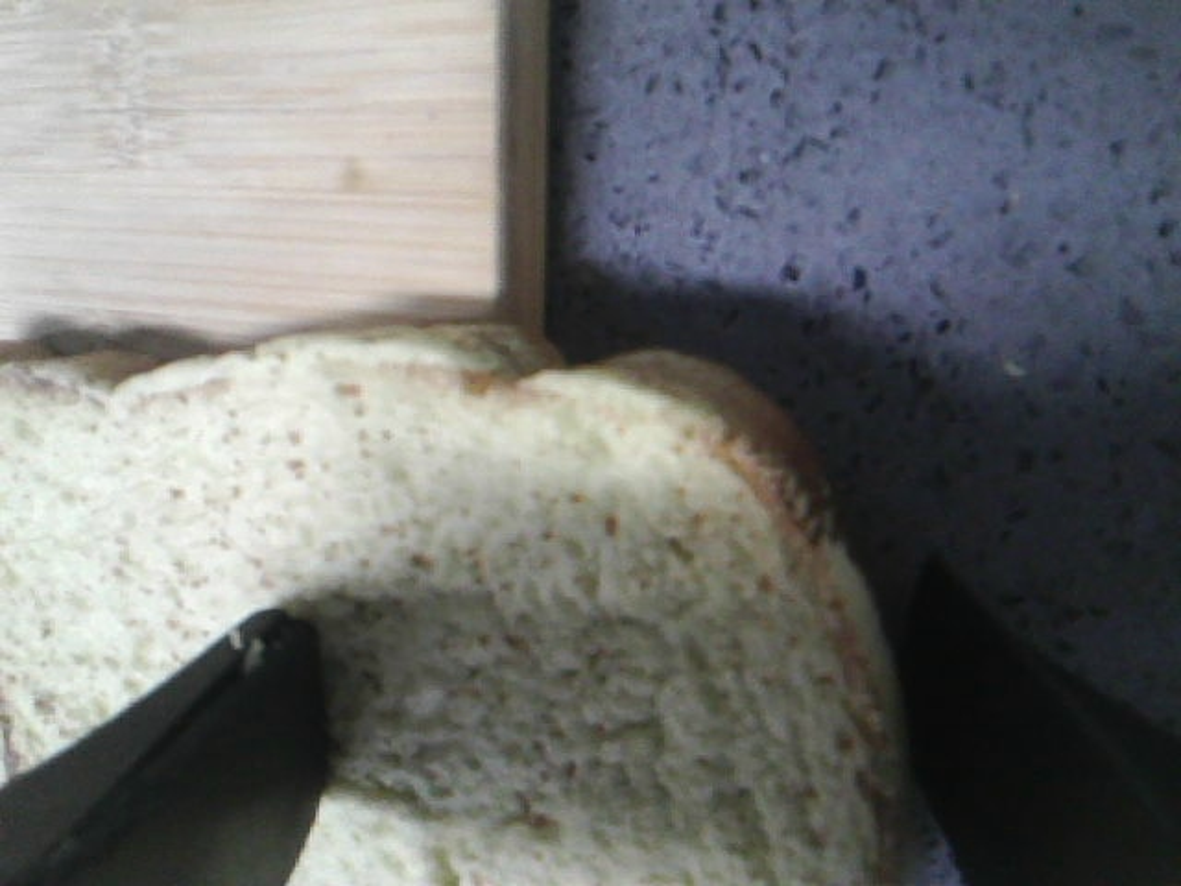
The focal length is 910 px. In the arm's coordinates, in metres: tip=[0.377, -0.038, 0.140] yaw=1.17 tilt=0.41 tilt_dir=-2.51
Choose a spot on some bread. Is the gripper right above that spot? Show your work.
Bread: pixel (584, 595)
Spot straight below the gripper: (608, 671)
Gap right in the picture ≈ -0.002 m
Gap up in the picture ≈ 0.011 m
Picture right, in the arm's axes = (cos(yaw), sin(yaw)) = (cos(1.17), sin(1.17)) = (0.390, 0.921)
Picture up, in the arm's axes = (-sin(yaw), cos(yaw)) = (-0.921, 0.390)
Move = gap right · picture right + gap up · picture up = -0.002 · (0.390, 0.921) + 0.011 · (-0.921, 0.390) = (-0.011, 0.002) m
Target = tip + move = (0.377, -0.038) + (-0.011, 0.002) = (0.366, -0.036) m
Length of the move = √((-0.011)² + 0.002²) = 0.011 m
Lined up (within 0.02 m)? 0.011 < 0.02, so yes
